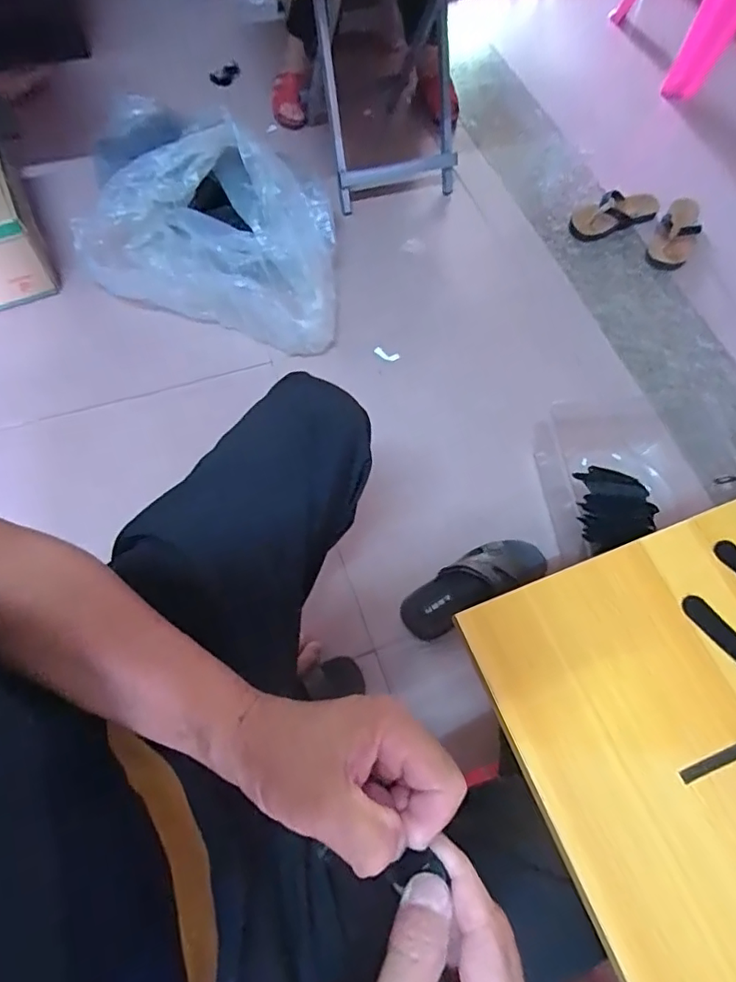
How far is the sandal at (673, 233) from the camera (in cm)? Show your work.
Opposite edges: (692, 199), (658, 268)
Actual size: about 17.9 cm
Apparent size = sqrt((692 - 658)^2 + (268 - 199)^2) = 77 px
Focal length: about 550 px
Depth = focal length * actual size / apparent size = 550 * 17.9 / 77 = 127.9 cm
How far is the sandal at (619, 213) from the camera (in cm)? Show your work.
Opposite edges: (569, 230), (656, 198)
Actual size: about 22.1 cm
Apparent size = sqrt((656 - 569)^2 + (230 - 198)^2) = 93 px
Depth = focal length * actual size / apparent size = 550 * 22.1 / 93 = 130.7 cm
